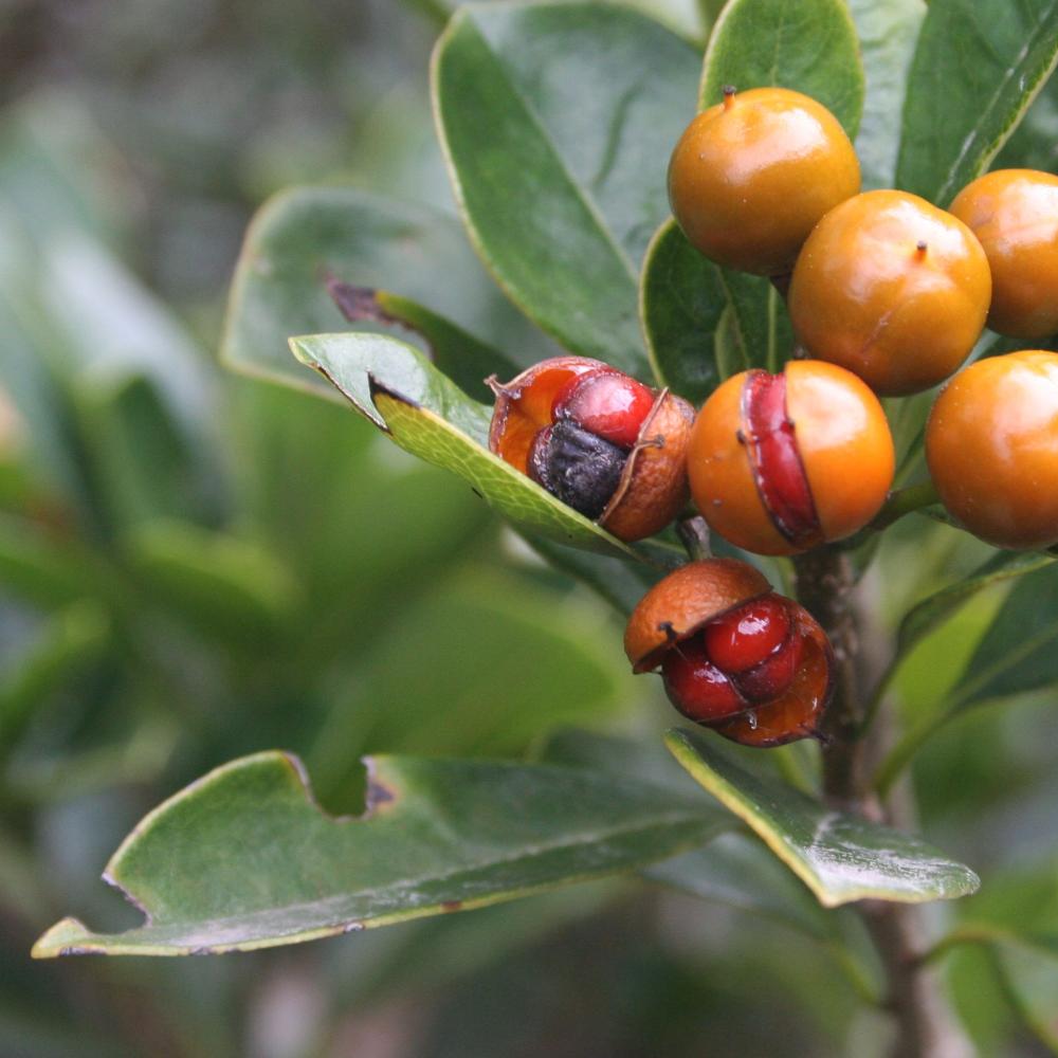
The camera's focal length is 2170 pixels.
The camera sees the cluster of orange fruit seen at (828, 403) at a depth of 0.108 m.
The length of the open capsule with red seeds seen at (597, 441) is about 0.012 m.
Straight-line distance, the glossy green leaf seen at (377, 857) to the open capsule with red seeds seen at (597, 441): 0.035 m.
The breadth of the cluster of orange fruit seen at (828, 403) is about 0.034 m.
The black seed seen at (578, 467) and the cluster of orange fruit seen at (828, 403) sit about 0.015 m from each other.
